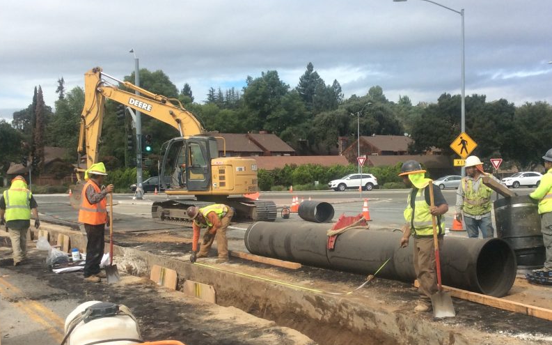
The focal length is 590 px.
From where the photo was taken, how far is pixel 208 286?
899 cm

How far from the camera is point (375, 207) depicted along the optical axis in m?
28.0

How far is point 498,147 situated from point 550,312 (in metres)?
60.9

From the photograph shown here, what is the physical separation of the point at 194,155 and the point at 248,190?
1.95 m

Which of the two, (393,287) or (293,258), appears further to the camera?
(293,258)

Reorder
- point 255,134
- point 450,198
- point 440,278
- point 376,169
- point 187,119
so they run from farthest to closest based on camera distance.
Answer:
point 255,134, point 376,169, point 450,198, point 187,119, point 440,278

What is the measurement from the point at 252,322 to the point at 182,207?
11.5m

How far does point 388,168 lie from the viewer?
5564 cm

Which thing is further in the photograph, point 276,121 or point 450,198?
point 276,121

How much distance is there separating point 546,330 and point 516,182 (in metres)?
44.1

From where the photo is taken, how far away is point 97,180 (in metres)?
9.86

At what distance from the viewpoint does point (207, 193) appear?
58.0 feet

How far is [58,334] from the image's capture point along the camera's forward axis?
6990 millimetres

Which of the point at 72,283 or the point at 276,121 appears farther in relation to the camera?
the point at 276,121

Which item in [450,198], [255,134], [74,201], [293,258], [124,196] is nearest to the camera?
[293,258]

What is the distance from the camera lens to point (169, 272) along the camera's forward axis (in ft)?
32.8

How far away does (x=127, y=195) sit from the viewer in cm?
4703

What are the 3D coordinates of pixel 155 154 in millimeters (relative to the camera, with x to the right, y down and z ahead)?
(-12592, -1873, 62184)

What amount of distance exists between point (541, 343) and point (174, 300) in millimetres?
5458

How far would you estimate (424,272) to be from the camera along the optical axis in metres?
6.28

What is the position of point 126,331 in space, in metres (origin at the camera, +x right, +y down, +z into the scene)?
(-0.99, 1.05, 3.90)

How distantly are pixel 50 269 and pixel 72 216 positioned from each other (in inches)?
569

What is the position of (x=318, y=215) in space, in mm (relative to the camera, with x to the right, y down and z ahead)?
(1171, 1171, 16178)
